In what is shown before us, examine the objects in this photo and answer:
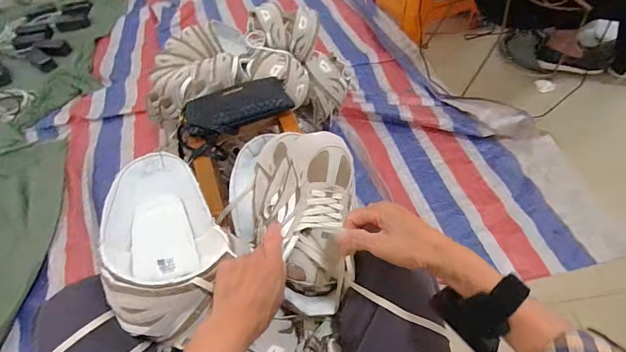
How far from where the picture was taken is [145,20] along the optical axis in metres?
1.45

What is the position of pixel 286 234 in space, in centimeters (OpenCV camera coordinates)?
(-3.4, 7.5, 43.2)

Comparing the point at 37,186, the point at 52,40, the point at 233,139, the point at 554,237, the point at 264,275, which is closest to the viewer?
the point at 264,275

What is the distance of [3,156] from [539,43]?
5.941ft

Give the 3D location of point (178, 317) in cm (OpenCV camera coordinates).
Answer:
(-15.9, 16.7, 40.2)

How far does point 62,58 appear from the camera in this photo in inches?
52.20

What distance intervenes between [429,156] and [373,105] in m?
0.24

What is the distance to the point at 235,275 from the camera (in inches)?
14.66

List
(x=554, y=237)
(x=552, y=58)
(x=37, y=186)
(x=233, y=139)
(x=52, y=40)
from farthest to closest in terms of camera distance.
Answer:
(x=52, y=40), (x=552, y=58), (x=37, y=186), (x=554, y=237), (x=233, y=139)

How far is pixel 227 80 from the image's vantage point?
30.63 inches

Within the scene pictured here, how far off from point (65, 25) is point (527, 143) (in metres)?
1.83

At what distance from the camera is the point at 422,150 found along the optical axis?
3.385 feet

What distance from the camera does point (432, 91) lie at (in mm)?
1152

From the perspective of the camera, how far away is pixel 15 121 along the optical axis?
1108mm

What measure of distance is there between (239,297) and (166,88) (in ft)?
1.92

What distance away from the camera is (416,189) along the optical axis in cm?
95.0

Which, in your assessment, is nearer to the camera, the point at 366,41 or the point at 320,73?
the point at 320,73

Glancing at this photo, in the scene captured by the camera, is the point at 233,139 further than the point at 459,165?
No

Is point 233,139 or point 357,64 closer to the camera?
point 233,139

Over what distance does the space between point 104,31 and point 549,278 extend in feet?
5.77

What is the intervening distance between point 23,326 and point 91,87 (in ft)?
2.67

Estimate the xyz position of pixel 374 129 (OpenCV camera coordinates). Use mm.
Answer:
(197, -149, 1067)

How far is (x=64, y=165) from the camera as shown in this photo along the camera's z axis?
103.1 centimetres
